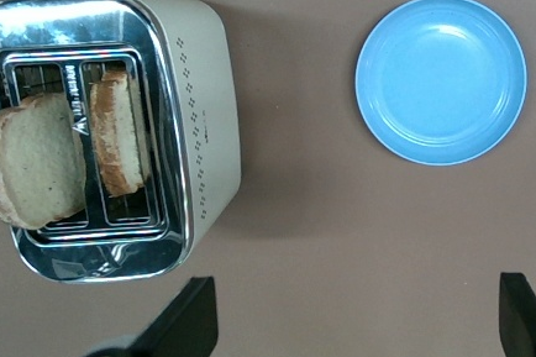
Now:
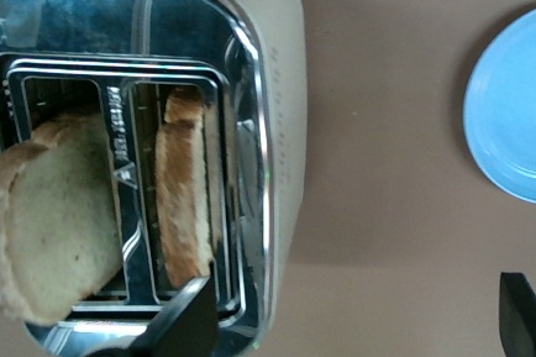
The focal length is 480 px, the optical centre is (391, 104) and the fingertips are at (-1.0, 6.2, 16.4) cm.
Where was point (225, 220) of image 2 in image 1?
[151, 157]
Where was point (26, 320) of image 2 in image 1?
[13, 223]
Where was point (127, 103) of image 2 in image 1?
[79, 76]
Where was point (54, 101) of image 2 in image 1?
[36, 86]
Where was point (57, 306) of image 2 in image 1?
[36, 218]
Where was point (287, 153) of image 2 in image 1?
[202, 118]
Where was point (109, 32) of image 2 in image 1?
[64, 30]
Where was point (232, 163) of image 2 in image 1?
[153, 116]
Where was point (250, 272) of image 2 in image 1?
[171, 196]
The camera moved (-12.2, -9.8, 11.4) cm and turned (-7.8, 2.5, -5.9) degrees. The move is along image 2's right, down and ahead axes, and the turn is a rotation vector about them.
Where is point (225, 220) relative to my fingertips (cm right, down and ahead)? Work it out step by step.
In image 1: (151, 157)
Lens distortion: small
Without the rotation = (151, 157) rotated by (7.8, -2.5, 5.9) degrees = (124, 65)
Parallax in y = 65 - 220 = -155 px
Pixels from centre = 65 - 104 = -39 px
Depth = (focal length * move down - pixels from centre * move ahead) / parallax = (480 * (-9.8) - (-39) * 11.4) / (-155) = (-4704 - (-444.6)) / (-155) = -4259.4 / (-155) = 27.5 cm
Right of the camera = (x - centre x) * depth / focal length = (225 - 391) * 27.5 / 480 = -9.5 cm
Down from the camera = (y - centre y) * depth / focal length = (220 - 104) * 27.5 / 480 = 6.6 cm
Offset = (right, down, depth) - fingertips = (-9.5, 6.6, 27.5) - (-1.0, 6.2, 16.4) = (-8.5, 0.4, 11.1) cm
Would closing now pinch that exact spot? no
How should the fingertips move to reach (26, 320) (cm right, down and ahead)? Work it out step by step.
In image 1: (13, 223)
Lens distortion: small
Without the rotation = (13, 223) rotated by (7.8, -2.5, 5.9) degrees = (-22, 118)
Parallax in y = 118 - 320 = -202 px
Pixels from centre = 118 - 104 = 14 px
Depth = (focal length * move down - pixels from centre * move ahead) / parallax = (480 * (-9.8) - 14 * 11.4) / (-202) = (-4704 - 159.6) / (-202) = -4863.6 / (-202) = 24.1 cm
Right of the camera ≈ -18.5 cm
Down from the camera ≈ 11.0 cm
Offset = (right, down, depth) - fingertips = (-18.5, 11.0, 24.1) - (-1.0, 6.2, 16.4) = (-17.5, 4.8, 7.7) cm
Would closing now pinch that exact spot? no
